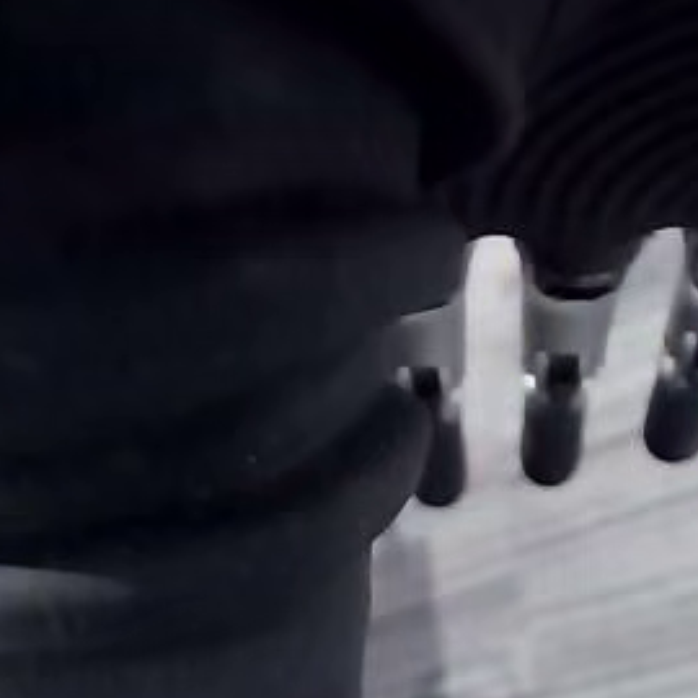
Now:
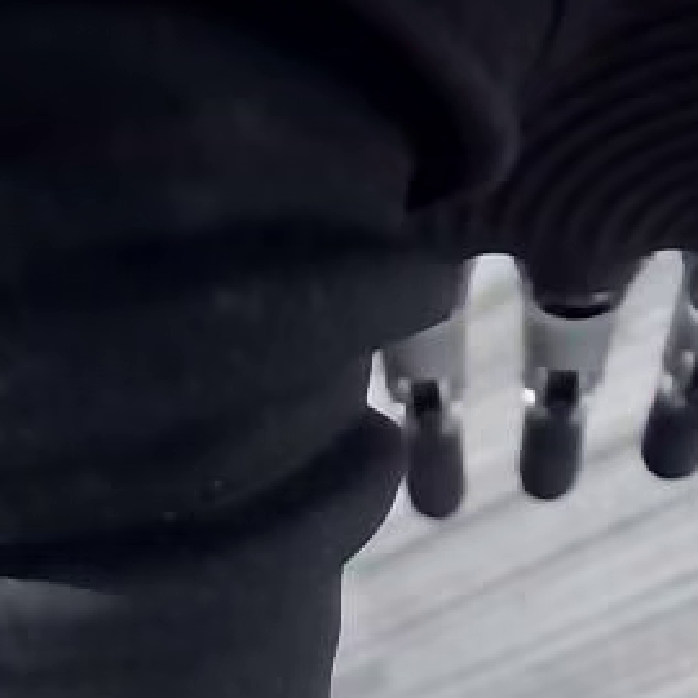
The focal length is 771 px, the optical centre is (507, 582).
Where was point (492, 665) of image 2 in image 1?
[630, 591]
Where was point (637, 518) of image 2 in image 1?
out of view
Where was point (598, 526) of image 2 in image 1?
out of view
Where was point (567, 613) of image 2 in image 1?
out of view
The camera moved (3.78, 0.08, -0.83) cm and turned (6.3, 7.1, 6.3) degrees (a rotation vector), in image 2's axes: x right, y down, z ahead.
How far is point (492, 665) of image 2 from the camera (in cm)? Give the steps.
Same point in image 1: (630, 591)
Lens distortion: small
With the camera's turn undone = (630, 591) rotated by (-6.3, -7.1, -6.3) degrees = (539, 667)
Parallax in x = 539 - 492 = 47 px
Pixels from centre = 539 - 507 = 32 px
Depth = (focal length * move right - pixels from centre * move ahead) / parallax = (771 * 3.78 - 32 * (-0.83)) / 47 = (2914.38 - (-26.56)) / 47 = 2940.94 / 47 = 62.6 cm
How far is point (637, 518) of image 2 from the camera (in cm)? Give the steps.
Same point in image 1: out of view, so can't triangulate
Depth: about 60.4 cm
